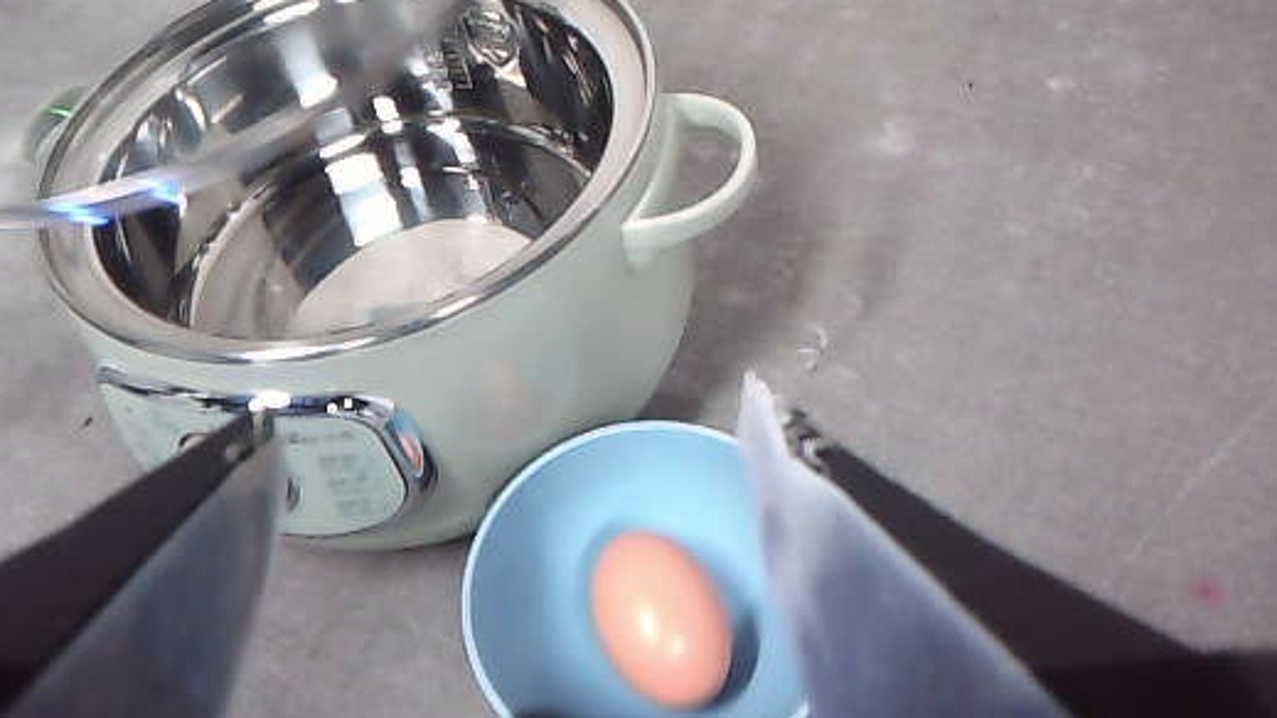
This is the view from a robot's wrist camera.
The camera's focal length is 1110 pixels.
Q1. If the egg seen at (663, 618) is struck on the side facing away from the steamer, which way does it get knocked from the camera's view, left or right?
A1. Left.

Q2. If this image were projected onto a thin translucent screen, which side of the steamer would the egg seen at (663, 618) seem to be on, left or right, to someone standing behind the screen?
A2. Left.

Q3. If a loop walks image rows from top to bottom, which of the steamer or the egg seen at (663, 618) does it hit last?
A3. The egg.

